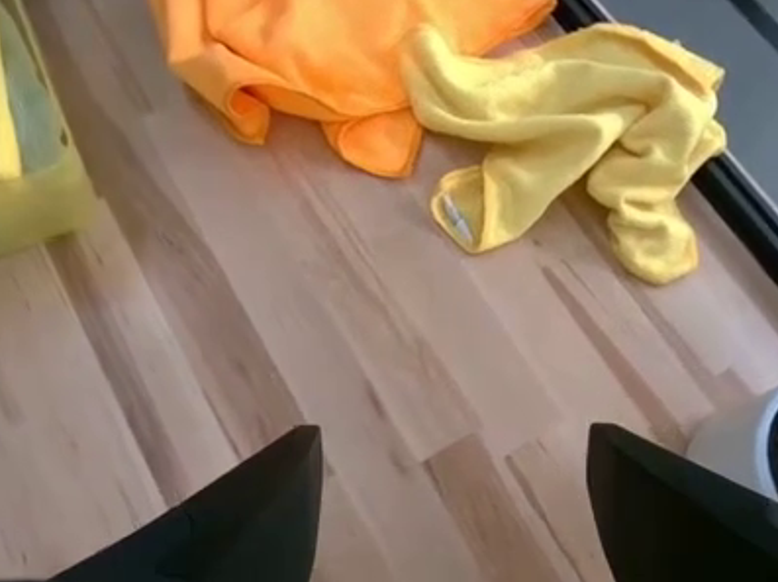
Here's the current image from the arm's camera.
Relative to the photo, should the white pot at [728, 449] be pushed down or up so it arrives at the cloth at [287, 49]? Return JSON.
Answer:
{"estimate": "up"}
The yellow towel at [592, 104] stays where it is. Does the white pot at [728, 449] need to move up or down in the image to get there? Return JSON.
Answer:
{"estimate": "up"}
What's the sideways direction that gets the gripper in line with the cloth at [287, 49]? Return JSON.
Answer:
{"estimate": "left"}
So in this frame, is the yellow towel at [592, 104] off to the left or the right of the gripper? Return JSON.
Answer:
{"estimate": "right"}
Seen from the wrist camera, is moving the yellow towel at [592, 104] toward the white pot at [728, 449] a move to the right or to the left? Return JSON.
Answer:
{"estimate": "right"}
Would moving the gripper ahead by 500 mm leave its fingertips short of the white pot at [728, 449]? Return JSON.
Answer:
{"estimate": false}
